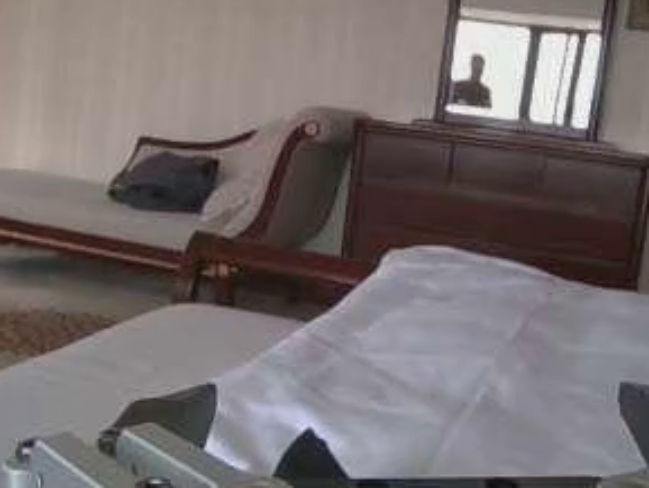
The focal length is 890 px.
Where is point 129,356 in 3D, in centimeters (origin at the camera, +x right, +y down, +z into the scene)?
(-34.0, 19.5, 158.2)

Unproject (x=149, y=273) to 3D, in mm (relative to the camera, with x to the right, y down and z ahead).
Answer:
(-793, 128, 4088)

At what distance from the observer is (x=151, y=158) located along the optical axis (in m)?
3.78

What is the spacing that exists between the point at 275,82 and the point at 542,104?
1.21m

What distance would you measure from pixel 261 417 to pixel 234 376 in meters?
0.12

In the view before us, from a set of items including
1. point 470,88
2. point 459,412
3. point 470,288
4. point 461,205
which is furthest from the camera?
point 470,88

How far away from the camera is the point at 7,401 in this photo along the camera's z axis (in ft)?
4.31

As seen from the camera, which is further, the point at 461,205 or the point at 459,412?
the point at 461,205

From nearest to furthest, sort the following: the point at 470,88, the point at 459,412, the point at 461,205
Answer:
1. the point at 459,412
2. the point at 461,205
3. the point at 470,88

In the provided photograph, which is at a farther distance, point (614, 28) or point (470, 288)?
point (614, 28)

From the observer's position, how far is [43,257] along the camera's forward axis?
426.7 cm

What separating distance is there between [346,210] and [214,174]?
23.64 inches

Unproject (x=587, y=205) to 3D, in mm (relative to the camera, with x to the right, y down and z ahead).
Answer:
(973, -143, 3227)

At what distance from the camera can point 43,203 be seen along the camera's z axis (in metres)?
3.64

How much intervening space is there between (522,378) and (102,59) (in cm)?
362.5

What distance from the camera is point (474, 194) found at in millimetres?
3349

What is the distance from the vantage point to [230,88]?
4.11 meters

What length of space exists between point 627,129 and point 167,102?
2.10 m

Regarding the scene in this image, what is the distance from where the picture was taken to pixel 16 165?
14.728 ft

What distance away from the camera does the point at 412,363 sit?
3.689ft

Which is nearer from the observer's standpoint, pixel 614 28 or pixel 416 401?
pixel 416 401

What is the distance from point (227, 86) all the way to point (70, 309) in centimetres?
128.6

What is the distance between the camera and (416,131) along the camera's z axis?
3.39m
